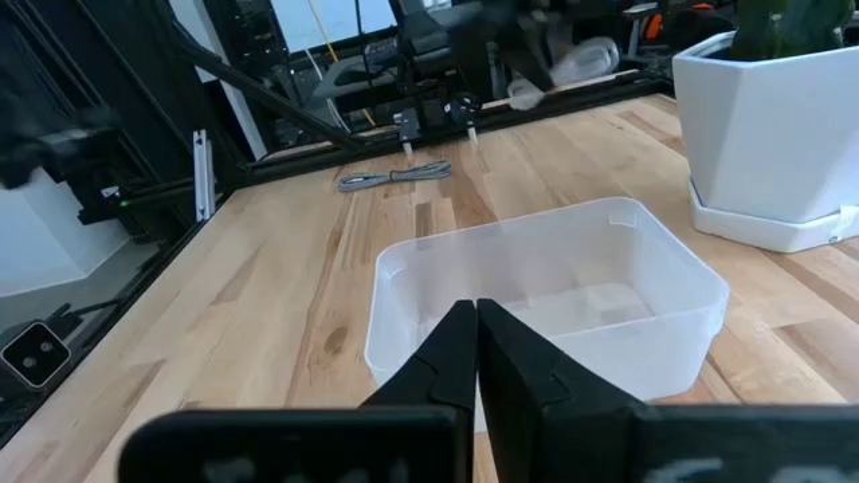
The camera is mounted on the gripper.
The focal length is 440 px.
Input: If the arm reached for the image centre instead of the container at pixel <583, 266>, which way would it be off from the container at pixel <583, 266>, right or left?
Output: left
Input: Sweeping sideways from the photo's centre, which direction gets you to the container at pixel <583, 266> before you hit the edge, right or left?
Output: right
